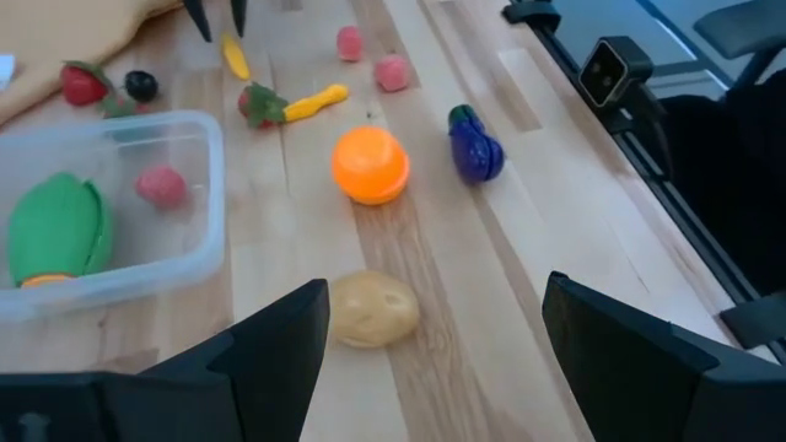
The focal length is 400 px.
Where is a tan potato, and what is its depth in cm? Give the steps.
Location: (375, 311)
Edge pixels: (375, 271), (375, 346)
Size in pixels = 346 - 271 = 75 px
Actual size ≈ 4.2 cm
Distance = focal length * actual size / size in pixels = 400 * 4.2 / 75 = 22.4 cm
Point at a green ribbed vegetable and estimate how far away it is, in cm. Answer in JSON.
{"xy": [62, 216], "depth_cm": 23.4}
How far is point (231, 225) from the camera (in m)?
0.283
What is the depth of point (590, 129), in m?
0.347
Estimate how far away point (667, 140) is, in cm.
31.5
